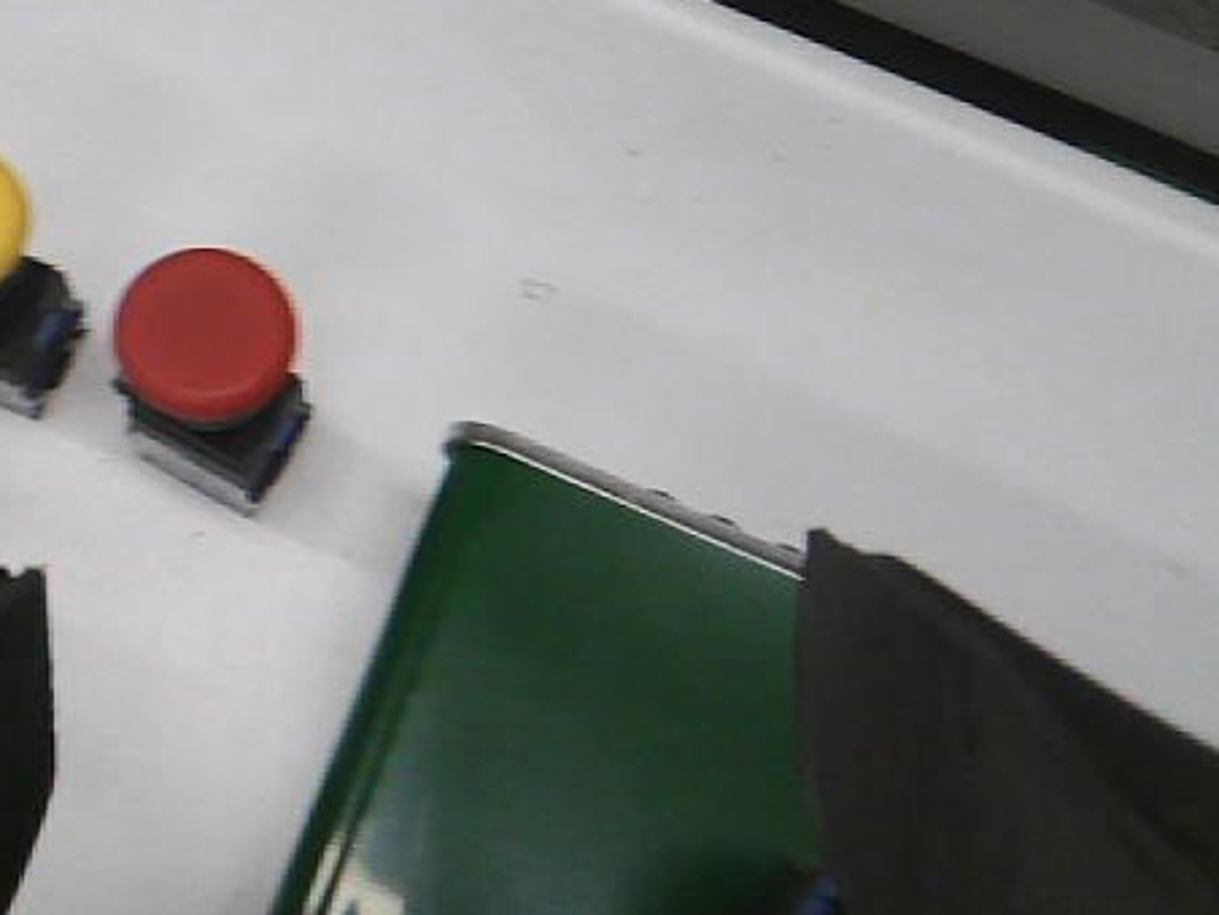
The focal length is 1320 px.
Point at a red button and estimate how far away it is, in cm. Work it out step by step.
Pixel: (209, 319)
Endpoints: (117, 337), (295, 337)
Apparent span = 295 - 117 = 178 px
True span ≈ 3.6 cm
Distance = focal length × true span / apparent span = 1320 × 3.6 / 178 = 26.7 cm
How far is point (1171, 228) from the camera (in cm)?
39.3
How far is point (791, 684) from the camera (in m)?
0.258
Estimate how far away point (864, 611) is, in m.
0.110
